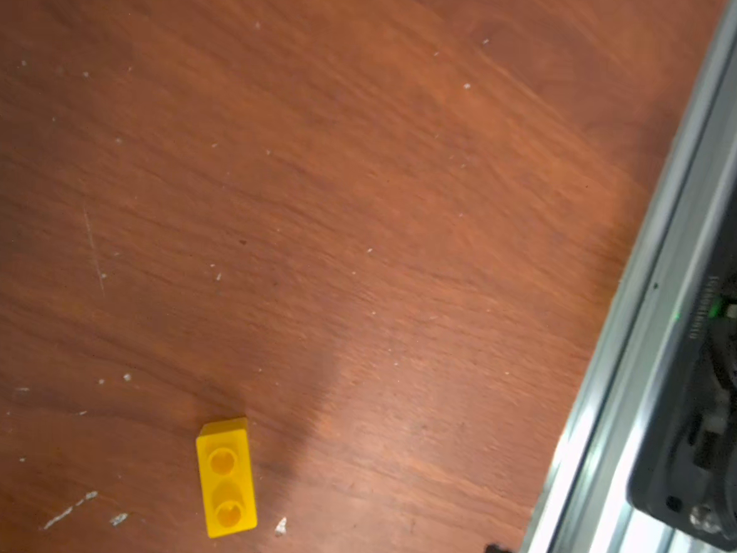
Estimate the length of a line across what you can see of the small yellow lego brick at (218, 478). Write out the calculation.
Real size ≈ 1.6 cm
Edge pixels: (200, 480), (251, 475)
Size in the image = sqrt((251 - 200)^2 + (480 - 475)^2) = 51 px
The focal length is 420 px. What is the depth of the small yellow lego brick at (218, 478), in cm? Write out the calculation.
Distance from the camera = focal length * real size / size in the image = 420 * 1.6 / 51 = 13.2 cm
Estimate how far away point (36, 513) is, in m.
0.142
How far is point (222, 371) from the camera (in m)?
0.157
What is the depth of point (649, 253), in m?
0.212
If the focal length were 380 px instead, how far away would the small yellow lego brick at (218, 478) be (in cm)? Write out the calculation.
Distance from the camera = focal length * real size / size in the image = 380 * 1.6 / 51 = 11.9 cm
